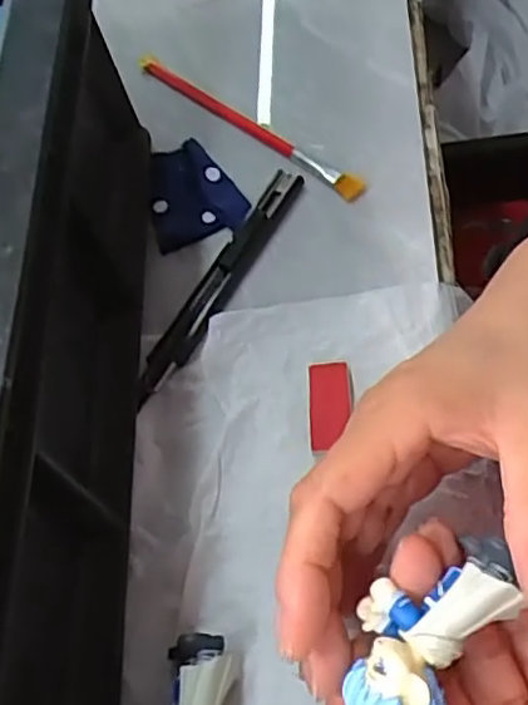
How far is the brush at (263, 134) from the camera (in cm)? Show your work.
Opposite edges: (147, 57), (362, 194)
Real span parallel to the image plane ≈ 13.5 cm
Apparent span = sqrt((362 - 147)^2 + (194 - 57)^2) = 255 px
Focal length ≈ 750 px
Distance from the camera = focal length * real span / apparent span = 750 * 13.5 / 255 = 39.7 cm
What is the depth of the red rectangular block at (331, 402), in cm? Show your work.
Opposite edges: (324, 363), (326, 452)
Real span parallel to the image plane ≈ 3.7 cm
Apparent span = sqrt((326 - 324)^2 + (452 - 363)^2) = 89 px
Distance from the camera = focal length * real span / apparent span = 750 * 3.7 / 89 = 31.2 cm
